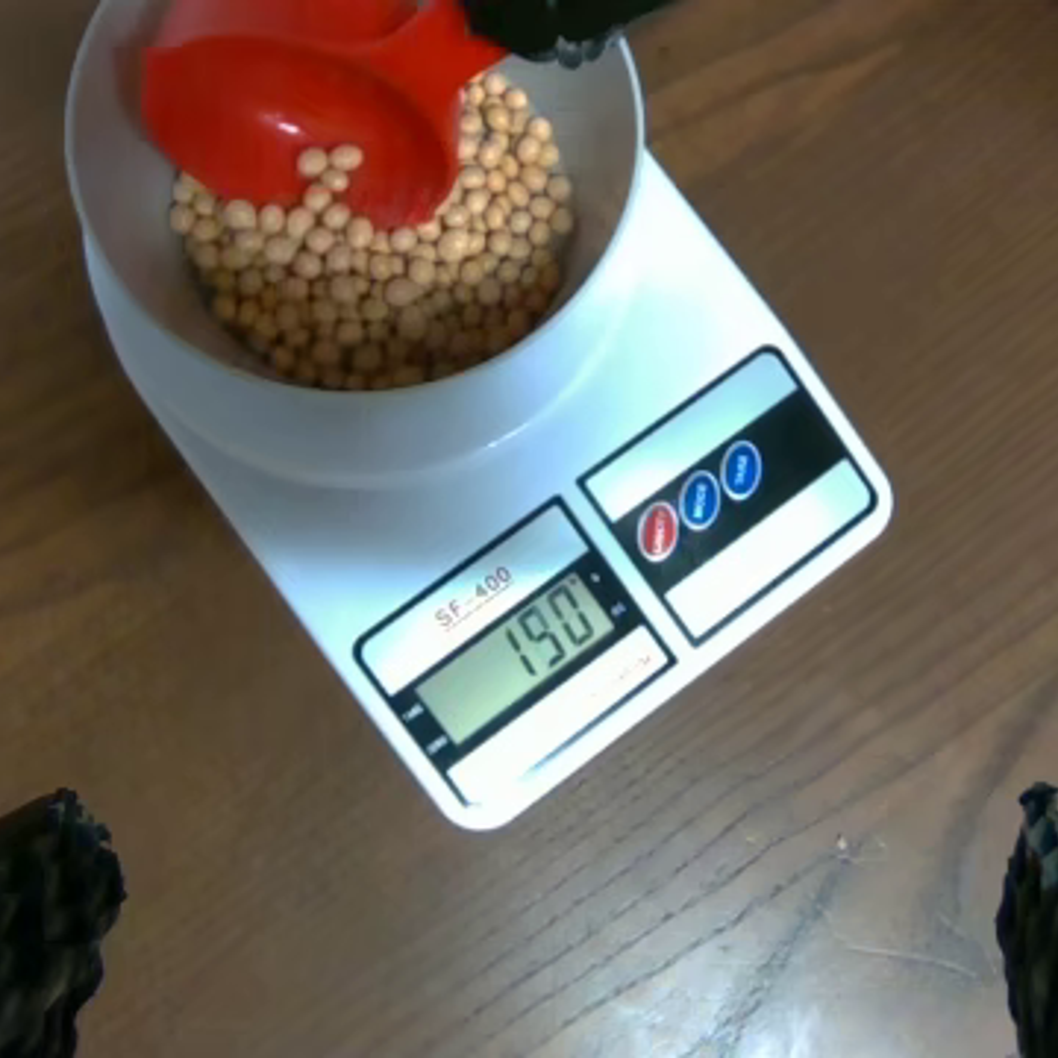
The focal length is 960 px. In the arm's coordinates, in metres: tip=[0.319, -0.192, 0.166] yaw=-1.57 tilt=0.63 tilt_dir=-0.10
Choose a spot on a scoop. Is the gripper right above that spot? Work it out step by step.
Scoop: pixel (280, 74)
Going straight down, the gripper lands at: (516, 762)
Error right in the picture ≈ -0.052 m
Error up in the picture ≈ 0.138 m
Picture right, in the arm's axes = (cos(yaw), sin(yaw)) = (cos(-1.57), sin(-1.57)) = (0.001, -1.000)
Picture up, in the arm's axes = (-sin(yaw), cos(yaw)) = (1.000, 0.001)
Move = error right * picture right + error up * picture up = -0.052 * (0.001, -1.000) + 0.138 * (1.000, 0.001) = (0.138, 0.052) m
New position = tip + move = (0.319, -0.192) + (0.138, 0.052) = (0.457, -0.140) m
Distance to move = sqrt(0.138^2 + 0.052^2) = 0.147 m
Lined up (within 0.02 m)? 0.147 >= 0.02, so no
